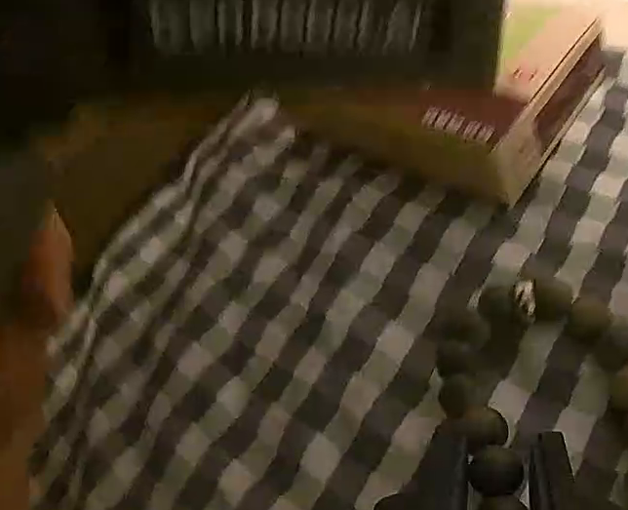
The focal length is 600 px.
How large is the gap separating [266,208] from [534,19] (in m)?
0.12

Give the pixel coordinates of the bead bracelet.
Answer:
(544,376)

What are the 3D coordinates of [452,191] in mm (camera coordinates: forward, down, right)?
(195, -21, 45)

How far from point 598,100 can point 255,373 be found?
0.15 metres

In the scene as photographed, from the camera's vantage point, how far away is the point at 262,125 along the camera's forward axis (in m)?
0.25

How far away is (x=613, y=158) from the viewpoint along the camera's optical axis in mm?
176

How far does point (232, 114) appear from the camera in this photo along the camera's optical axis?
10.44 inches

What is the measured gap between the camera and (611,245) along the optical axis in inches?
6.21

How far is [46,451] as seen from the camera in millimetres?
196

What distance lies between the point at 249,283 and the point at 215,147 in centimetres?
7.7

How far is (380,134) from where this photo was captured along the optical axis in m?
0.20

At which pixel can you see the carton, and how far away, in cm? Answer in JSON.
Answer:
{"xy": [529, 106], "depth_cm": 16.8}

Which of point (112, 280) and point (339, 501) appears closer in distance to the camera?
point (339, 501)

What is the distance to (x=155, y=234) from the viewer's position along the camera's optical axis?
23.6 cm

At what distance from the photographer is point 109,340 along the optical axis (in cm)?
21.0

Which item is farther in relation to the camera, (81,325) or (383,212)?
(81,325)

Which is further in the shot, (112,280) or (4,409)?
(112,280)

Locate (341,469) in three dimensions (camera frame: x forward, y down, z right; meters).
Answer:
(0.151, 0.055, 0.005)

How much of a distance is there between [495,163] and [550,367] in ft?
0.20
